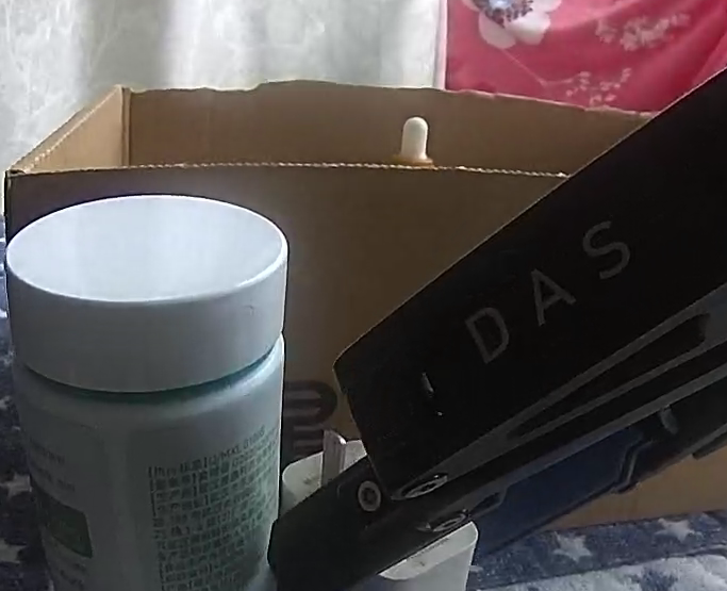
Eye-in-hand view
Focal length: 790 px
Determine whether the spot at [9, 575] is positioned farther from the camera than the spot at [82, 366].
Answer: Yes.
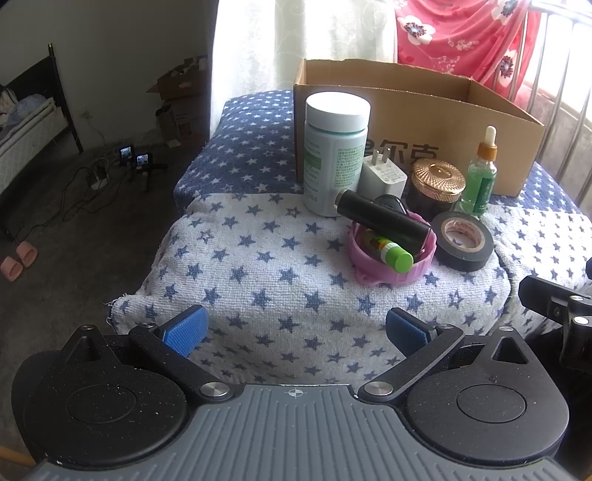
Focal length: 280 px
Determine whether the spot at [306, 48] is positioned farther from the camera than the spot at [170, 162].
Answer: No.
